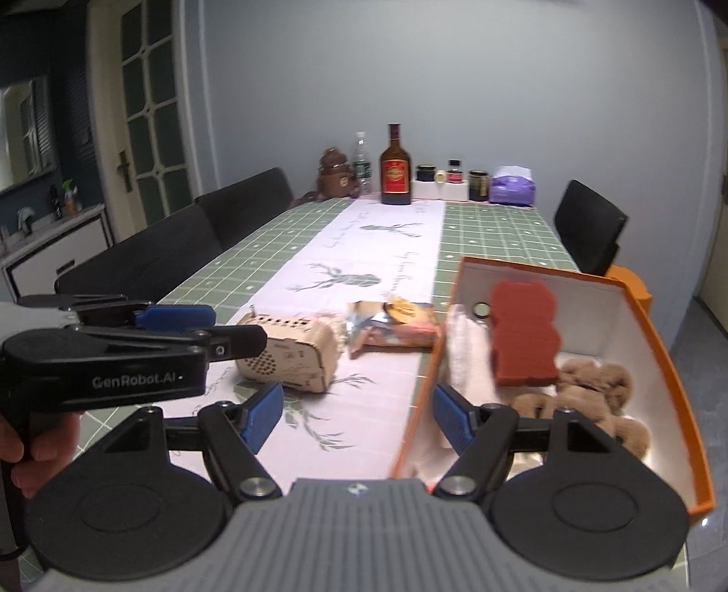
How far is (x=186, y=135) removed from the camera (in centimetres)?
119.8

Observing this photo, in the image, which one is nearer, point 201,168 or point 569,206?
point 569,206

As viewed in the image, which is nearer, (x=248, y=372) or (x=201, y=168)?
(x=248, y=372)

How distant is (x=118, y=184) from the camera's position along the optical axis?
1521mm

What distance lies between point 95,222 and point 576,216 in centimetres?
224.0

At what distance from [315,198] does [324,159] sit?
138 mm

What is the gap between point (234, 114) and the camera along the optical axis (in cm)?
112.6

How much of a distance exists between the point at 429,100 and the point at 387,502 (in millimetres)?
1164

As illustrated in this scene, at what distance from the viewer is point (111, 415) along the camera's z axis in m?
0.325

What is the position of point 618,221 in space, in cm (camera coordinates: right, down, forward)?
(50.9, -16.9, 51.6)

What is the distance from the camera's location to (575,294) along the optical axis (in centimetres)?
34.1

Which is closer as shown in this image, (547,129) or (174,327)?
(174,327)

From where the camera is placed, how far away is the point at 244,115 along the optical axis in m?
1.119

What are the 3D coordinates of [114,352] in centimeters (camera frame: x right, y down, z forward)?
(-8.9, 1.6, 10.0)

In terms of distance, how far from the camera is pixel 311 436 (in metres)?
0.315

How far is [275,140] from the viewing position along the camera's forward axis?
114.9cm

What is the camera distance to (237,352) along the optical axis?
0.171 metres

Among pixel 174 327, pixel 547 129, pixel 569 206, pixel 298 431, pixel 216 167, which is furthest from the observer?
pixel 216 167

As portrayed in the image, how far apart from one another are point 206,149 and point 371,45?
2.598 feet

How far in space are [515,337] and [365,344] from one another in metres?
0.182

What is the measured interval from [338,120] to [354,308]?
2.904 feet

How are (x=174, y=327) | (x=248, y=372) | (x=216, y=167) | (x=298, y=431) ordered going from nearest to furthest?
(x=174, y=327) < (x=298, y=431) < (x=248, y=372) < (x=216, y=167)

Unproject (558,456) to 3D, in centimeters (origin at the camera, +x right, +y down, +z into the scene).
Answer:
(4.4, 3.3, 6.1)
